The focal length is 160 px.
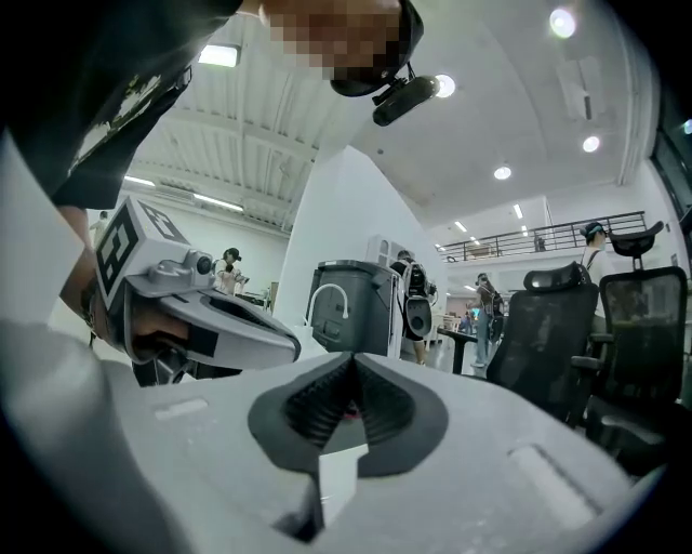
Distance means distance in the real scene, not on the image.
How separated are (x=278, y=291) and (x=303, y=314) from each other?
276 mm

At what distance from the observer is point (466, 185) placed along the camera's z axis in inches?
182.69

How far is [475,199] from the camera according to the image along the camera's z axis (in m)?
4.940

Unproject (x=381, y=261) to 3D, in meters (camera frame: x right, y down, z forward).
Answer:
(0.505, -0.230, 2.559)

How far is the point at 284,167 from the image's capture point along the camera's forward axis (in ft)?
7.289

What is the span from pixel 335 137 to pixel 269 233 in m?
3.372

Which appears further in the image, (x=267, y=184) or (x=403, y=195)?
(x=403, y=195)

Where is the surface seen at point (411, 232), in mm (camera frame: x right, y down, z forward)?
(1307, -920, 3262)

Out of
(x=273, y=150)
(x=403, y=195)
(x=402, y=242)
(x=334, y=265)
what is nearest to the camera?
(x=334, y=265)

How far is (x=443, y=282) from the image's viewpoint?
3.778 m

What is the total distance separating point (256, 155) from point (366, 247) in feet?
7.477

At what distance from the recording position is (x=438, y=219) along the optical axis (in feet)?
21.508

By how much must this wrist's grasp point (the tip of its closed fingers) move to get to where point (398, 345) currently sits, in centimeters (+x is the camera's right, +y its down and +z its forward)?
(41.2, 52.4, 115.3)

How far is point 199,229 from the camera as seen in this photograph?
3274 millimetres

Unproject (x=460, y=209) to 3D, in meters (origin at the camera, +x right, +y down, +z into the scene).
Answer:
(4.564, -2.740, 5.729)

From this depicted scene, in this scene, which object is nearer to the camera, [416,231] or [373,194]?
[373,194]

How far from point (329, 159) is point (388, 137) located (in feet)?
12.857

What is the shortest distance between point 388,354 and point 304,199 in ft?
4.815

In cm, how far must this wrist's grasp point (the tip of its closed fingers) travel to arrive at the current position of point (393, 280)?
115.6

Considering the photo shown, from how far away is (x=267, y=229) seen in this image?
4.030 m

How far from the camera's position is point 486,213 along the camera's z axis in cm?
502.1

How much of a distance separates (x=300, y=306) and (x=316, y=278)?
0.884ft

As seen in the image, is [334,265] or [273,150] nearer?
[334,265]

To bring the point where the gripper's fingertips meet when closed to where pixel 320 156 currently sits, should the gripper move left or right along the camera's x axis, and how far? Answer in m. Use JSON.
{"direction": "left", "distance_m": 0.284}

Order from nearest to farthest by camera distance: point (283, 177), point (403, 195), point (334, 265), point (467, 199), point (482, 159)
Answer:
point (334, 265) < point (283, 177) < point (482, 159) < point (467, 199) < point (403, 195)

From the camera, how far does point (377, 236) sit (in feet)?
8.572

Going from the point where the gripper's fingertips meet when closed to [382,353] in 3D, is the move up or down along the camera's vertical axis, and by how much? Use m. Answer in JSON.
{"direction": "down", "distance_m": 0.502}
